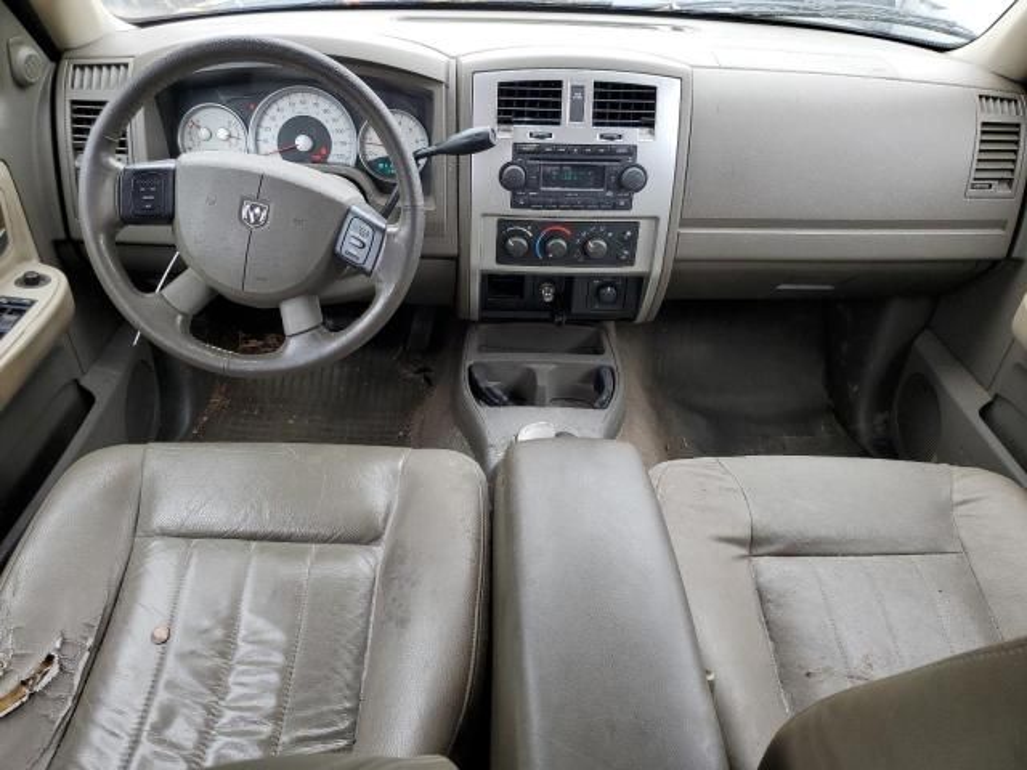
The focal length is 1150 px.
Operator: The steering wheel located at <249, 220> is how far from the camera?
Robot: 1.2 m.
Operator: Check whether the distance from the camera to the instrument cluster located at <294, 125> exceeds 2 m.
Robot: No.
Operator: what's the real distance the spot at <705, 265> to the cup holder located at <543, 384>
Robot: 0.3 m.
